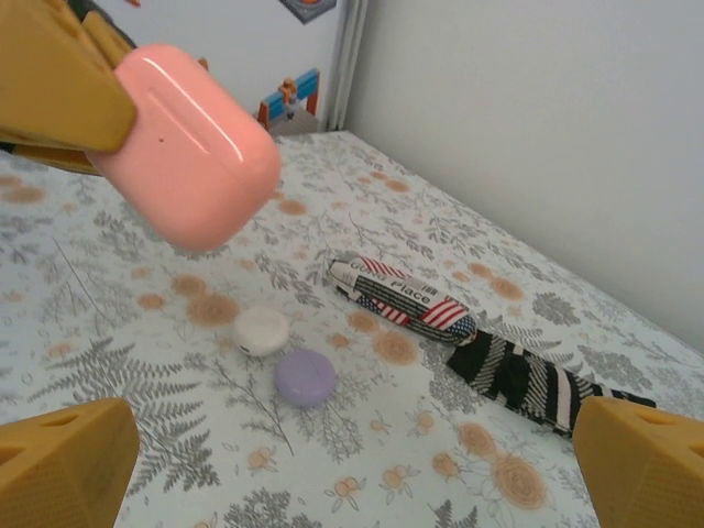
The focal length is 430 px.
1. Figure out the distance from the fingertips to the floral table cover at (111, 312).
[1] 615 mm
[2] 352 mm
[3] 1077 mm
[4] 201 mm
2
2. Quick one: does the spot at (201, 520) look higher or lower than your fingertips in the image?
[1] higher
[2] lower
2
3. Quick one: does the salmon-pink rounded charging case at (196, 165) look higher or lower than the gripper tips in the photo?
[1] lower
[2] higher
2
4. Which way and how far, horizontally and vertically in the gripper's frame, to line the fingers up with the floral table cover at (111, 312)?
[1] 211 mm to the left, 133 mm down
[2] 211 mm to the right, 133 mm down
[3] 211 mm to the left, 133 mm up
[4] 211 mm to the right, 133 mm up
1
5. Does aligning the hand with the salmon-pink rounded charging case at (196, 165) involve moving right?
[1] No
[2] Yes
1
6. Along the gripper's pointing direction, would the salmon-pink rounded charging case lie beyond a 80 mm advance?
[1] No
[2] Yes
1
